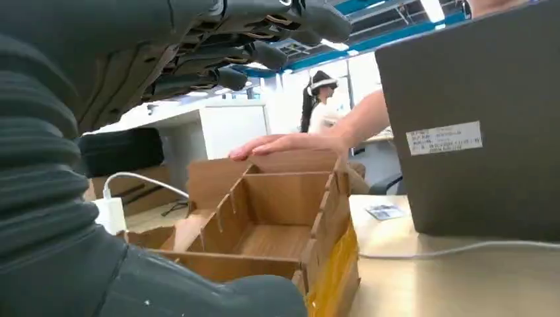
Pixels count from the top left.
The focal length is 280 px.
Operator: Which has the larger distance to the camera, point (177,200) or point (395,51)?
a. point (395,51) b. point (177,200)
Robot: b. point (177,200)
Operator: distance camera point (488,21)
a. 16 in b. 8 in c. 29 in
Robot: b. 8 in
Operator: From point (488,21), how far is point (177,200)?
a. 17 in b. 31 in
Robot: b. 31 in
